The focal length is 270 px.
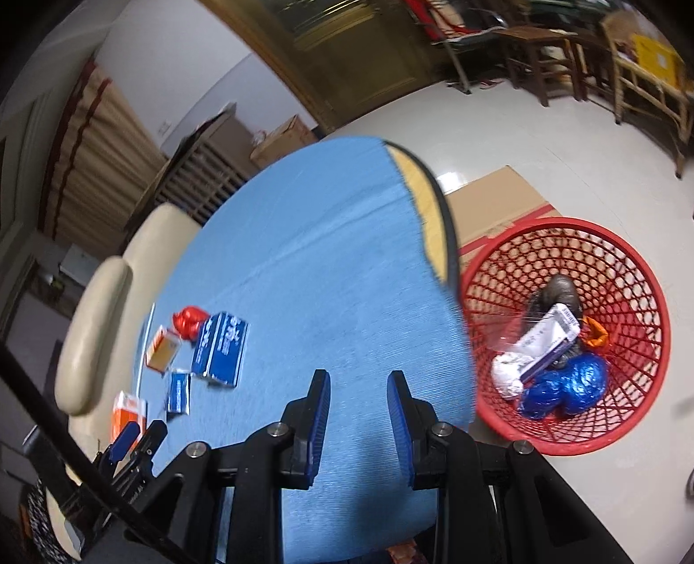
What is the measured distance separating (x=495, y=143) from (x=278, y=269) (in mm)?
1394

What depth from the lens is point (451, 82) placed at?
1.80 meters

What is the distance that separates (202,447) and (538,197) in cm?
56.0

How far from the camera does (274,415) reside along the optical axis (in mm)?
244

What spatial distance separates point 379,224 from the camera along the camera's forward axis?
302 millimetres

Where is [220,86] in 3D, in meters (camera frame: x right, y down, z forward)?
(-1.167, -1.819, 1.835)

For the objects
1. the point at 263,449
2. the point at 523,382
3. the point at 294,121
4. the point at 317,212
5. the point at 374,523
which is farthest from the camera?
the point at 294,121

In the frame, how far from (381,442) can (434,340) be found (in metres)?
0.09

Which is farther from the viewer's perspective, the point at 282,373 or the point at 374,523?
the point at 282,373

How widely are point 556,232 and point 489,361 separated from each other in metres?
0.17

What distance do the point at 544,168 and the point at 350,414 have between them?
131.2 centimetres

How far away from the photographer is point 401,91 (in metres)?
2.07

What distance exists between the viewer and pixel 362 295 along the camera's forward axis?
26.0cm

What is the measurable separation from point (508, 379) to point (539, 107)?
1789mm

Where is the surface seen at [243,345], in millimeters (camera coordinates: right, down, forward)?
(-135, 80, 329)

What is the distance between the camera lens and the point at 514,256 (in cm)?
27.1

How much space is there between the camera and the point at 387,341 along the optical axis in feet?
0.72

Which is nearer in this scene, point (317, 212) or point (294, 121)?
point (317, 212)

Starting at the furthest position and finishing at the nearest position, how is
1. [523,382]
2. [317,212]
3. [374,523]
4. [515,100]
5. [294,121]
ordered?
[294,121] > [515,100] > [317,212] > [523,382] > [374,523]

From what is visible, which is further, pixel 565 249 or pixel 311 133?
pixel 311 133

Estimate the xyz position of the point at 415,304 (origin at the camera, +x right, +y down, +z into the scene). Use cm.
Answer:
(5.7, 1.9, 22.3)

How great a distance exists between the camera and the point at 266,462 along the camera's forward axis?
58mm

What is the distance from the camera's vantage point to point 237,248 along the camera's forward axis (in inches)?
19.59
